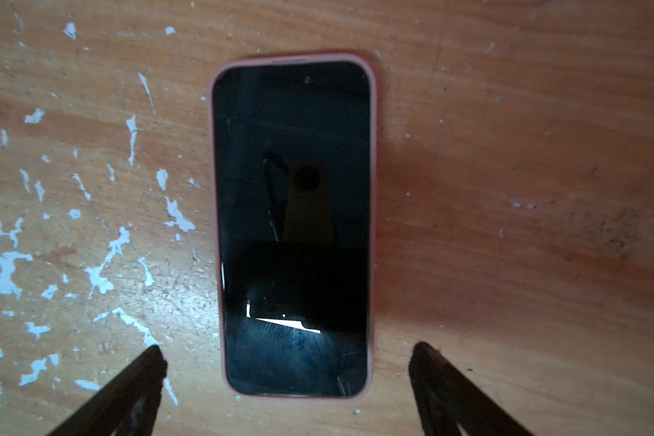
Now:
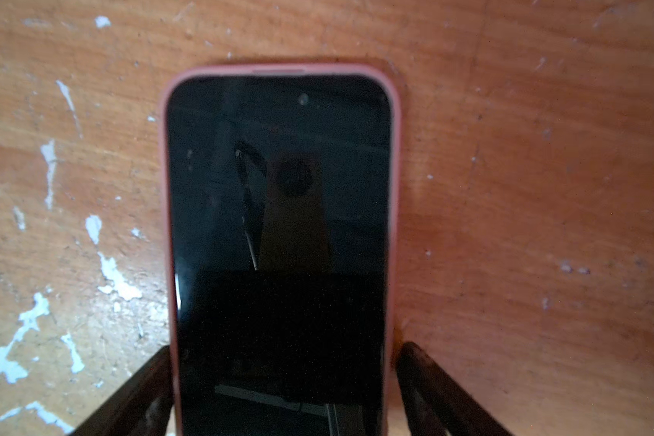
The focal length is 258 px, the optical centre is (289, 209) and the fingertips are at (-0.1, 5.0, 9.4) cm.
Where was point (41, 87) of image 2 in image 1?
[127, 78]
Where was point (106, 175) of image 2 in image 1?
[171, 140]
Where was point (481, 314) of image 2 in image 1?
[450, 241]
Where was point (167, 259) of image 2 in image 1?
[213, 201]
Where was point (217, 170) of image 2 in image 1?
[247, 134]
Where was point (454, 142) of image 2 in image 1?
[425, 109]
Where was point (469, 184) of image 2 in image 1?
[438, 141]
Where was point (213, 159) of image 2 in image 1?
[248, 124]
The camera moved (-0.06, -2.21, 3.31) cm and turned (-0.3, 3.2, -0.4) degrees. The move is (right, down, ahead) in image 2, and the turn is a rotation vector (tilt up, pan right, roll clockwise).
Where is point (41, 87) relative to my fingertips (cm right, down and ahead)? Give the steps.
In image 1: (127, 78)
Lens distortion: small
Corrected for the turn = (127, 78) rotated by (0.3, -3.2, 0.4) degrees = (107, 70)
Disparity in x = 107 - 41 = 66 px
Pixels from centre = 107 - 289 = -182 px
Depth = (focal length * move right - pixels from centre * move ahead) / disparity = (258 * (-0.06) - (-182) * 3.31) / 66 = (-15.48 - (-602.42)) / 66 = 586.94 / 66 = 8.9 cm
Right of the camera ≈ -8.6 cm
Down from the camera ≈ -4.0 cm
Offset = (right, down, depth) - fingertips = (-8.6, -4.0, 8.9) - (-0.1, 5.0, 9.4) = (-8.5, -9.0, -0.5) cm
Between the fingers? no
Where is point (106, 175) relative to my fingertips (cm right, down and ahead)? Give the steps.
In image 1: (171, 140)
Lens distortion: small
Corrected for the turn = (171, 140) rotated by (0.3, -3.2, 0.4) degrees = (153, 136)
Disparity in x = 153 - 106 = 47 px
Pixels from centre = 153 - 289 = -136 px
Depth = (focal length * move right - pixels from centre * move ahead) / disparity = (258 * (-0.06) - (-136) * 3.31) / 47 = (-15.48 - (-450.16)) / 47 = 434.68 / 47 = 9.2 cm
Right of the camera = (x - centre x) * depth / focal length = (106 - 289) * 9.2 / 258 = -6.5 cm
Down from the camera = (y - centre y) * depth / focal length = (175 - 209) * 9.2 / 258 = -1.2 cm
Offset = (right, down, depth) - fingertips = (-6.5, -1.2, 9.2) - (-0.1, 5.0, 9.4) = (-6.4, -6.2, -0.2) cm
Between the fingers? no
